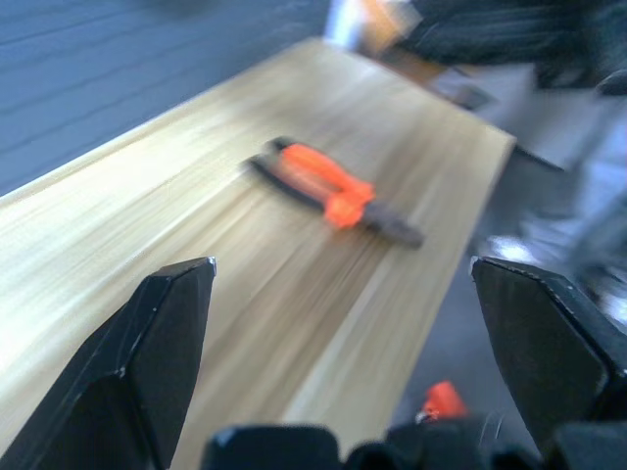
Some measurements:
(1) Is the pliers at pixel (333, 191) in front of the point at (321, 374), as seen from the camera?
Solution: No.
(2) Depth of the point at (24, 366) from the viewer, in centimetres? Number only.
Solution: 21
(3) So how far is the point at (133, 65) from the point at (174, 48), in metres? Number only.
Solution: 0.04
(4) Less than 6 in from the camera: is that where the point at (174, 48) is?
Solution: No.
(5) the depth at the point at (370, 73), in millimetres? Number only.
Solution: 489
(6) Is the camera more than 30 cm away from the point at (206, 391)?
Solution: No.
